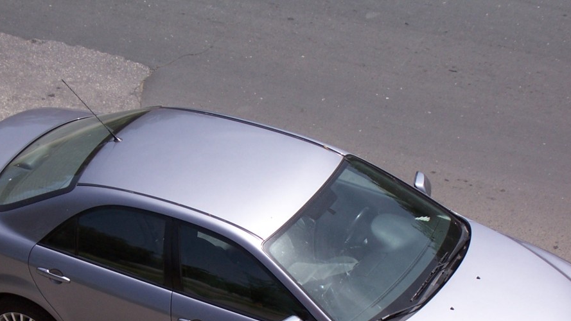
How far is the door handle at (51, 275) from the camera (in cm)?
2024.1
